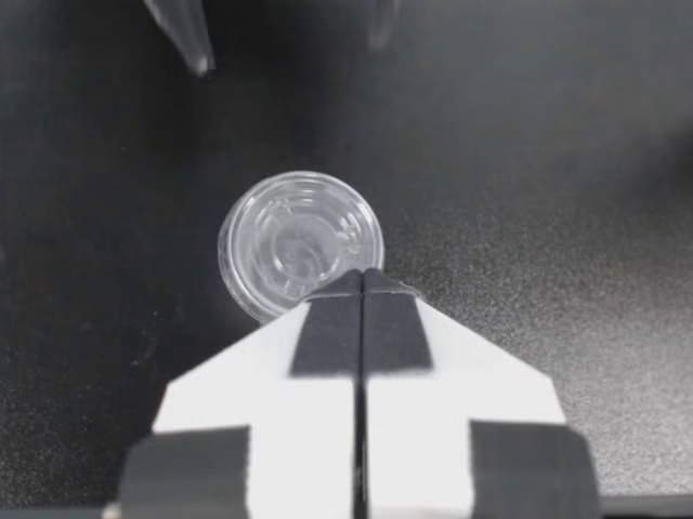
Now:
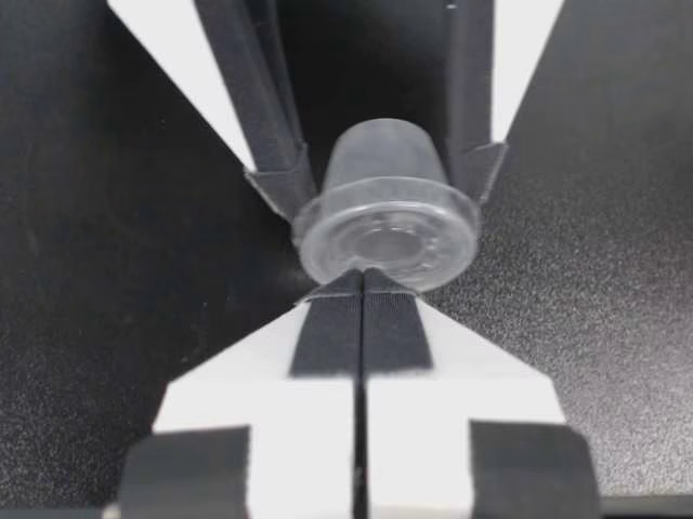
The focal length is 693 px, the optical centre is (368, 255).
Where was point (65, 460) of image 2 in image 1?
[24, 450]
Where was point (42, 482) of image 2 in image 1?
[3, 471]
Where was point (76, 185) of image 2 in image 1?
[41, 204]
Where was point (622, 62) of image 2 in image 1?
[533, 106]
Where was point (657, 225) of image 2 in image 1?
[560, 250]
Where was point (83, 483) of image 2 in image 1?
[41, 472]
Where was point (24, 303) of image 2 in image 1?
out of view
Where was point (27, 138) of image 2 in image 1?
out of view
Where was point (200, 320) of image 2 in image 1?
[151, 327]
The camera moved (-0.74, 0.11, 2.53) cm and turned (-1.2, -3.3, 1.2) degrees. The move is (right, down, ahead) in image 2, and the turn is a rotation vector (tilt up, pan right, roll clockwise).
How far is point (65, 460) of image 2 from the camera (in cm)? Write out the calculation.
In image 1: (24, 450)
Lens distortion: small
With the camera's turn undone = (24, 450) rotated by (1.2, 3.3, -1.2) degrees = (78, 436)
Shift in y = 436 - 460 = -24 px
Pixels from centre = 436 - 255 = 181 px
Depth = (focal length · move down - pixels from centre · move ahead) / shift = (693 · 0.11 - 181 · 2.53) / (-24) = (76.23 - 457.93) / (-24) = -381.7 / (-24) = 15.9 cm
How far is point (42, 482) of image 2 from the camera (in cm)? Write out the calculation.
In image 1: (3, 471)
Lens distortion: small
With the camera's turn undone = (3, 471) rotated by (1.2, 3.3, -1.2) degrees = (59, 456)
Shift in y = 456 - 482 = -26 px
Pixels from centre = 456 - 255 = 201 px
Depth = (focal length · move down - pixels from centre · move ahead) / shift = (693 · 0.11 - 201 · 2.53) / (-26) = (76.23 - 508.53) / (-26) = -432.3 / (-26) = 16.6 cm
